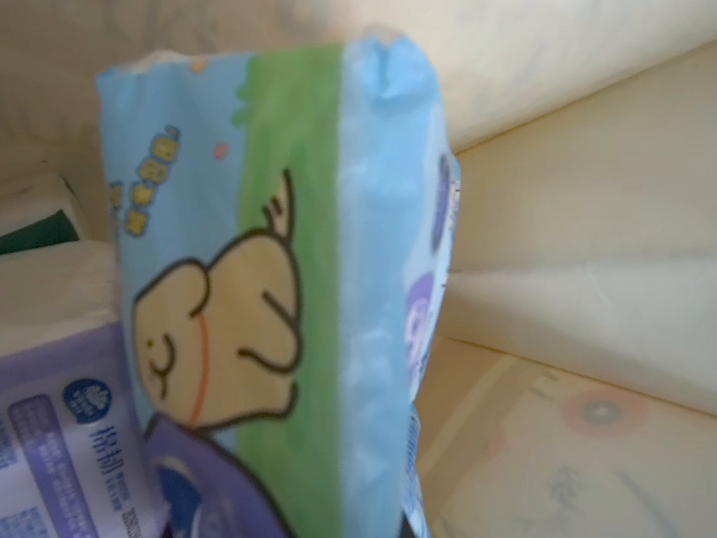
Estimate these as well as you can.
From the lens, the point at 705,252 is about 11.4 cm away.
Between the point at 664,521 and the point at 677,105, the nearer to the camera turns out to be the point at 677,105.
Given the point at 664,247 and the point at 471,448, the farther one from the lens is the point at 471,448.
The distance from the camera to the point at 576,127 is 13.6 cm.
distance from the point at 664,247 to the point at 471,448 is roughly 9.9 cm
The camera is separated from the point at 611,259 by 13.3 cm.
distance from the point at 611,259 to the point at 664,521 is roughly 6.7 cm
